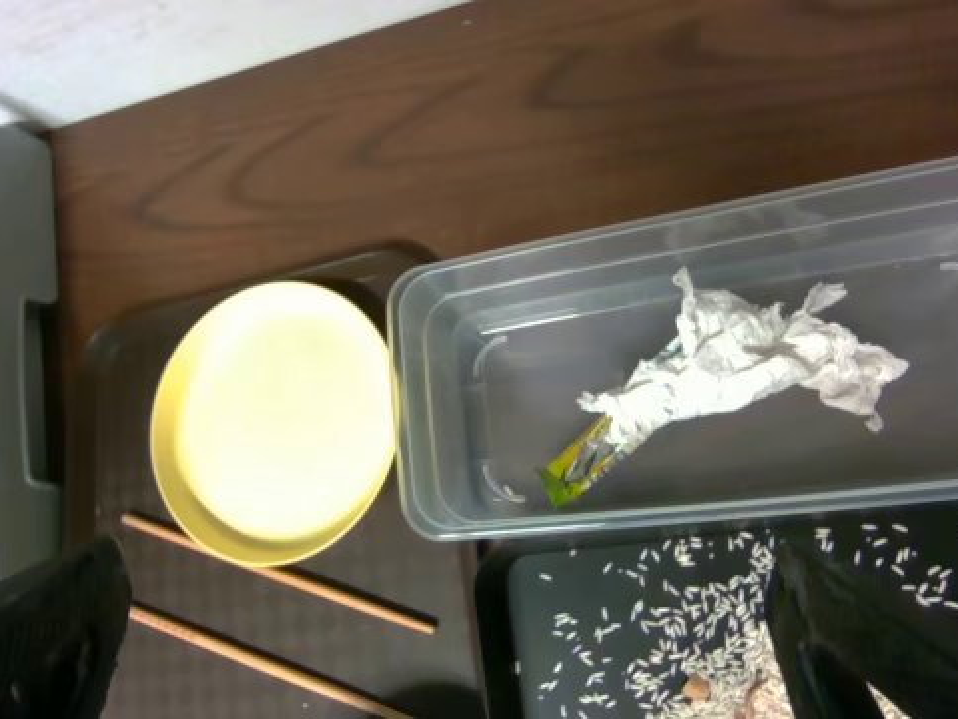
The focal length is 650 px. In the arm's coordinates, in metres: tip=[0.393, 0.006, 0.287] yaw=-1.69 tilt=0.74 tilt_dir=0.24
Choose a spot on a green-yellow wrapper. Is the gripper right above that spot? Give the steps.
Green-yellow wrapper: at (581, 464)
Going straight down, the gripper lands at: (600, 543)
Gap right in the picture ≈ -0.004 m
Gap up in the picture ≈ 0.041 m
Picture right, in the arm's axes = (cos(yaw), sin(yaw)) = (cos(-1.69), sin(-1.69)) = (-0.119, -0.993)
Picture up, in the arm's axes = (-sin(yaw), cos(yaw)) = (0.993, -0.119)
Move = gap right × picture right + gap up × picture up = -0.004 × (-0.119, -0.993) + 0.041 × (0.993, -0.119) = (0.041, -0.001) m
New position = tip + move = (0.393, 0.006) + (0.041, -0.001) = (0.434, 0.005) m
Distance to move = √(0.041² + (-0.001)²) = 0.041 m
Lined up (within 0.02 m)? 0.041 ≥ 0.02, so no
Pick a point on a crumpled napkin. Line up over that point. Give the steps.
Crumpled napkin: at (745, 360)
Going straight down, the gripper lands at: (600, 543)
Gap right in the picture ≈ 0.077 m
Gap up in the picture ≈ 0.087 m
Picture right, in the arm's axes = (cos(yaw), sin(yaw)) = (cos(-1.69), sin(-1.69)) = (-0.119, -0.993)
Picture up, in the arm's axes = (-sin(yaw), cos(yaw)) = (0.993, -0.119)
Move = gap right × picture right + gap up × picture up = 0.077 × (-0.119, -0.993) + 0.087 × (0.993, -0.119) = (0.077, -0.087) m
New position = tip + move = (0.393, 0.006) + (0.077, -0.087) = (0.470, -0.081) m
Distance to move = √(0.077² + (-0.087)²) = 0.116 m
Lined up before the move (within 0.02 m)? 0.116 ≥ 0.02, so no
